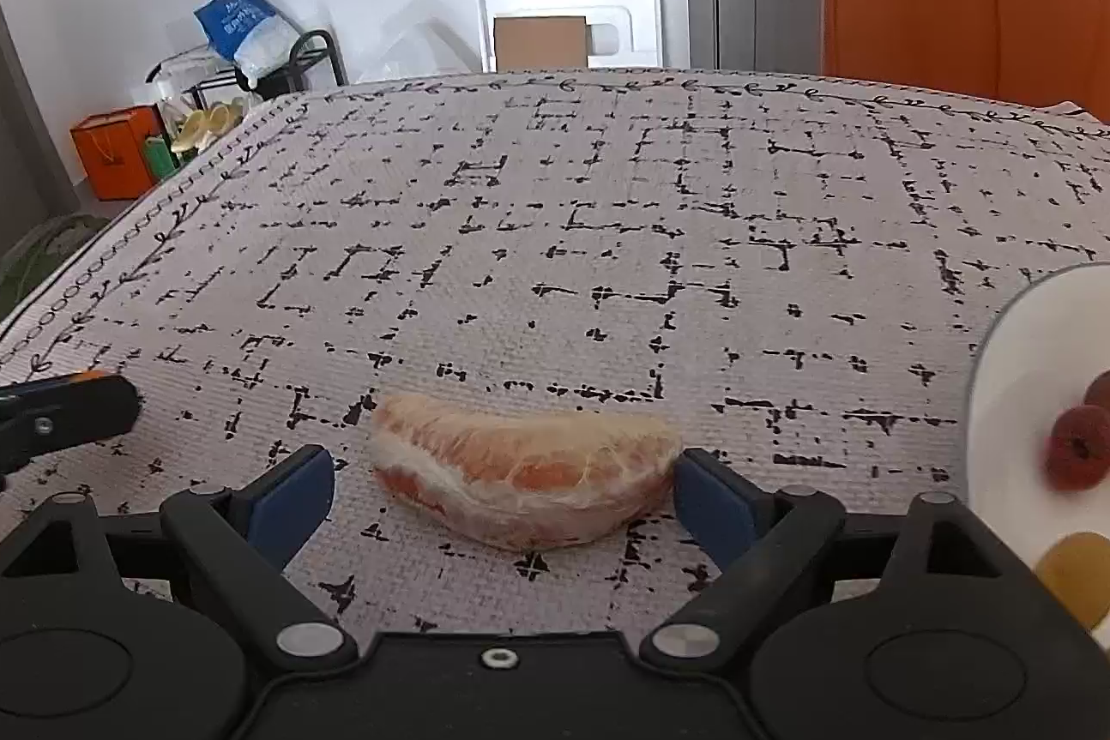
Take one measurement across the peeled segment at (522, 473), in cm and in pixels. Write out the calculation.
Actual size ≈ 3.4 cm
Edge pixels: (515, 550), (528, 415)
Size in pixels = √((528 - 515)² + (550 - 415)²) = 136 px
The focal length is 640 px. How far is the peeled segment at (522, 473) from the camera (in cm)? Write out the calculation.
Depth = focal length · actual size / size in pixels = 640 · 3.4 / 136 = 16.0 cm
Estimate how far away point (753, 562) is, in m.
0.071
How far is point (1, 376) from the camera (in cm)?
23.6
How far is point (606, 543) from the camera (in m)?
0.151
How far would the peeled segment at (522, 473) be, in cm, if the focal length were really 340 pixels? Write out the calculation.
Depth = focal length · actual size / size in pixels = 340 · 3.4 / 136 = 8.5 cm
